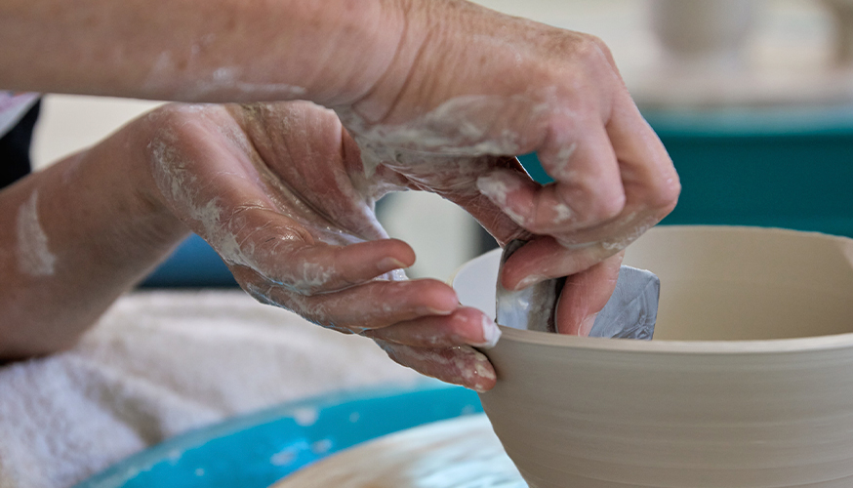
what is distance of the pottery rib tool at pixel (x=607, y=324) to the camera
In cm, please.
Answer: 57.1 cm
